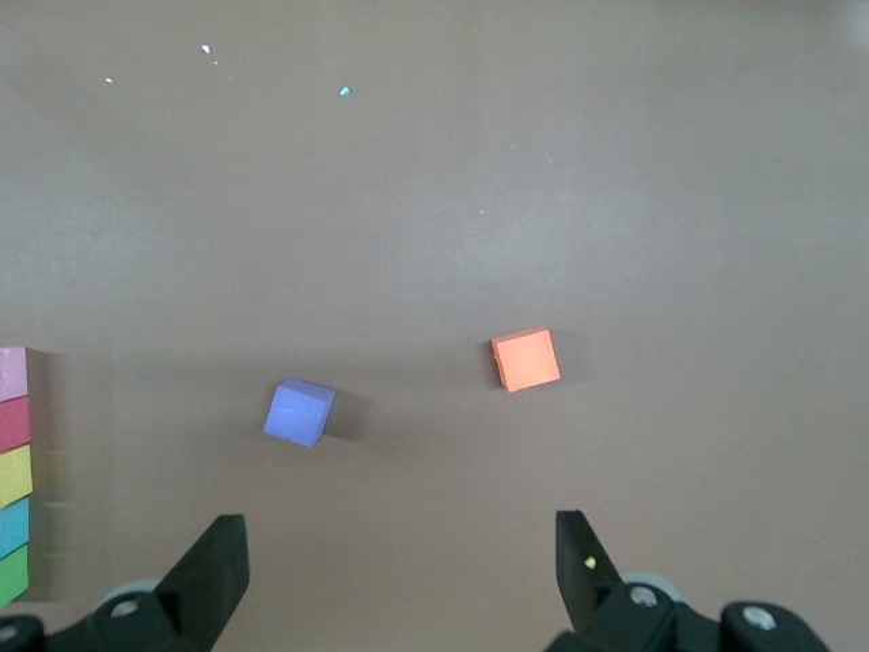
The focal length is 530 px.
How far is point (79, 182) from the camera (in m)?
0.648
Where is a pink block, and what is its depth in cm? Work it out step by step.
Position in the image: (14, 360)
Edges: (14, 348), (14, 398)
Span in pixels = 398 - 348 = 50 px
Actual span ≈ 6.3 cm
Distance from the camera = focal length · actual span / span in pixels = 530 · 6.3 / 50 = 66.8 cm
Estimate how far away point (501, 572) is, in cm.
68.6
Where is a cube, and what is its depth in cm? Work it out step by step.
Position in the image: (300, 404)
Edges: (271, 402), (326, 420)
Span in pixels = √((326 - 271)² + (420 - 402)²) = 58 px
Actual span ≈ 6.6 cm
Distance from the camera = focal length · actual span / span in pixels = 530 · 6.6 / 58 = 60.3 cm
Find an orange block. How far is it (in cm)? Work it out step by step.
Position in the image: (523, 353)
Edges: (498, 366), (552, 352)
Span in pixels = √((552 - 498)² + (366 - 352)²) = 56 px
Actual span ≈ 6.4 cm
Distance from the camera = focal length · actual span / span in pixels = 530 · 6.4 / 56 = 60.6 cm
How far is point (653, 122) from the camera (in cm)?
63.8
